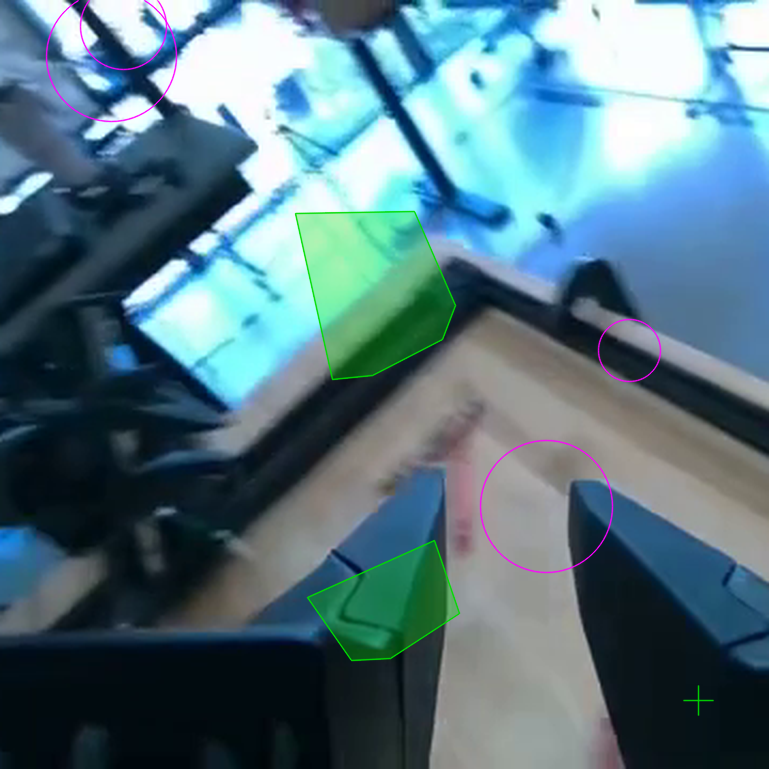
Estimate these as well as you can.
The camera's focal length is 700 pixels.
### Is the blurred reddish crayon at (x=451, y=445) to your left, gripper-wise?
yes

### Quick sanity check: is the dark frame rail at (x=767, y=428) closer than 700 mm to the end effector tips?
yes

